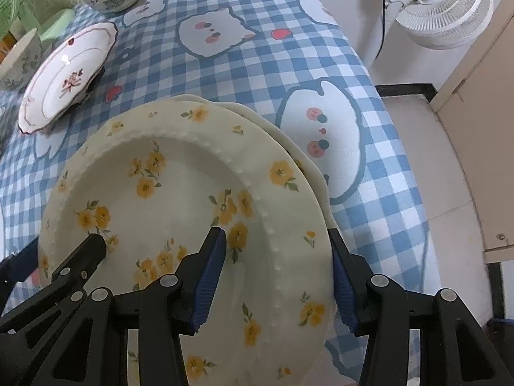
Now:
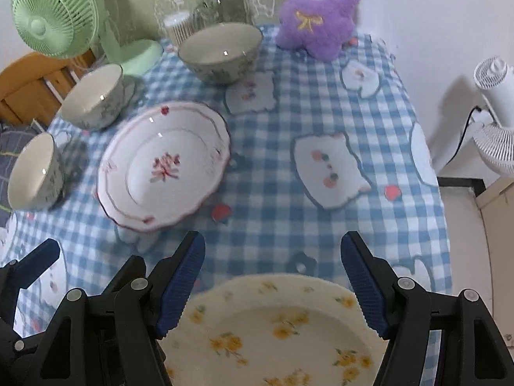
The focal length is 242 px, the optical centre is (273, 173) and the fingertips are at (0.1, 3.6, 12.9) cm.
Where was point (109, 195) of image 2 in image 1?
[26, 120]
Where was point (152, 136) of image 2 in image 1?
[63, 66]
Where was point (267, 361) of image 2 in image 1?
[138, 234]
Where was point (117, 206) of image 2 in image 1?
[31, 123]
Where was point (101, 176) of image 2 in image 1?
[21, 110]
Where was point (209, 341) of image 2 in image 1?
[75, 214]
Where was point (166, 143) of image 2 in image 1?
[73, 65]
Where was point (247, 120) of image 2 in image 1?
[139, 24]
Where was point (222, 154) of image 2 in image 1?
[109, 43]
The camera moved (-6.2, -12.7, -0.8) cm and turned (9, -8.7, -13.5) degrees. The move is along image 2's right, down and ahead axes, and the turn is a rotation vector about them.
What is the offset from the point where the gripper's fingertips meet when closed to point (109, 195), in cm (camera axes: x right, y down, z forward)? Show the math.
Match in image 1: (26, 120)
Lens distortion: too large to triangulate
Depth by eye: about 23.3 cm
Right of the camera: about -19.2 cm
Down from the camera: about 2.6 cm
Offset = (right, down, depth) - fingertips = (-19.2, 2.6, 23.3) - (0.1, 3.6, 12.9) = (-19.3, -1.0, 10.4) cm
Between the fingers? no
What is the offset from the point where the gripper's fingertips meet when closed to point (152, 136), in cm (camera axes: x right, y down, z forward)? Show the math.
Match in image 1: (63, 66)
Lens distortion: too large to triangulate
Depth by eye: about 29.6 cm
Right of the camera: about -16.4 cm
Down from the camera: about -5.0 cm
Offset = (right, down, depth) - fingertips = (-16.4, -5.0, 29.6) - (0.1, 3.6, 12.9) = (-16.5, -8.6, 16.7) cm
Between the fingers? no
